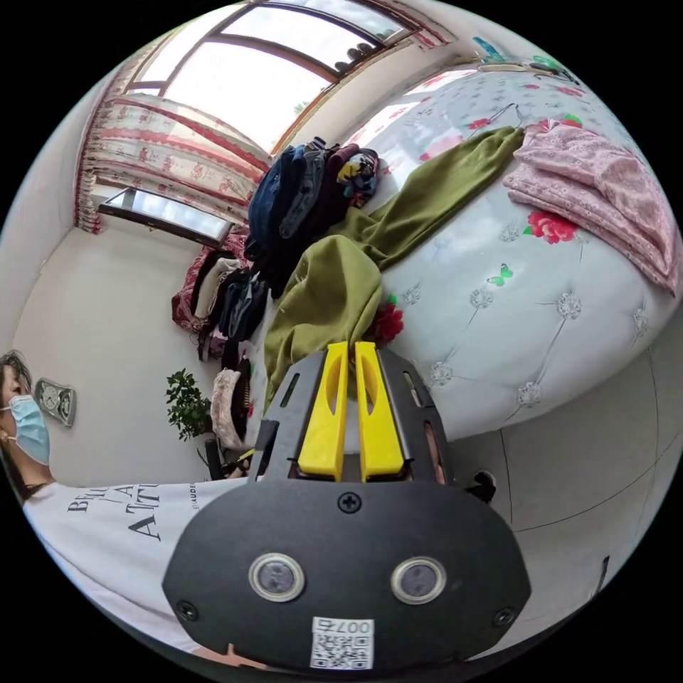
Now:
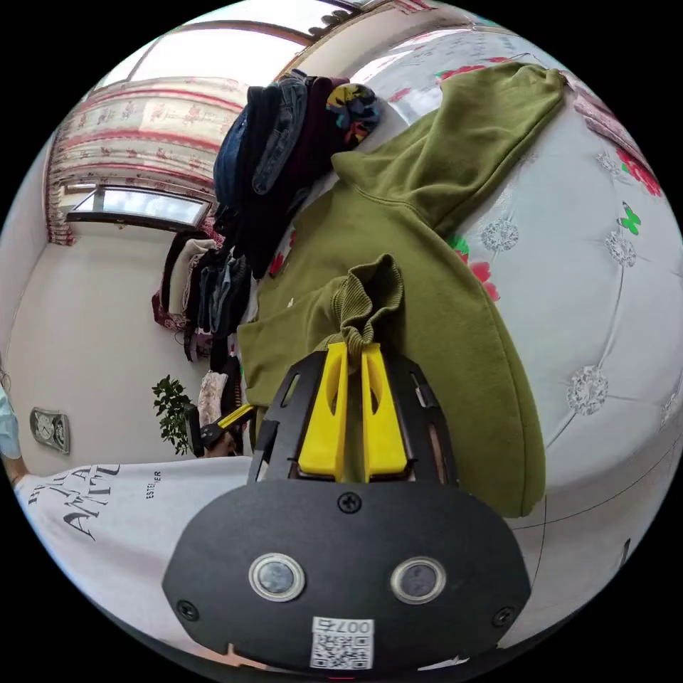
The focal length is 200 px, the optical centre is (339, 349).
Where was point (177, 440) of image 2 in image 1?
[183, 426]
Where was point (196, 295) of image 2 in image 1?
[220, 304]
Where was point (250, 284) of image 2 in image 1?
[267, 301]
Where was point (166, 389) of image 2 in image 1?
[179, 380]
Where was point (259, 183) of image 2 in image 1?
[284, 230]
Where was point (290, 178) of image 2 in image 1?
[307, 228]
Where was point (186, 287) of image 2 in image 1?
[213, 296]
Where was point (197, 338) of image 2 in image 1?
[211, 341]
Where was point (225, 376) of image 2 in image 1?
[239, 373]
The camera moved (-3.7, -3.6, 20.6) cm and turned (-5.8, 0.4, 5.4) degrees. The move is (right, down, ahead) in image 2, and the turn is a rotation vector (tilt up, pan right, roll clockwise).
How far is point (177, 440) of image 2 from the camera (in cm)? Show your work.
Same point in image 1: (183, 426)
Lens distortion: too large to triangulate
Estimated depth: about 97.6 cm
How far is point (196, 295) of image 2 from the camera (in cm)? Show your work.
Same point in image 1: (220, 304)
Lens distortion: too large to triangulate
Estimated depth: about 81.8 cm
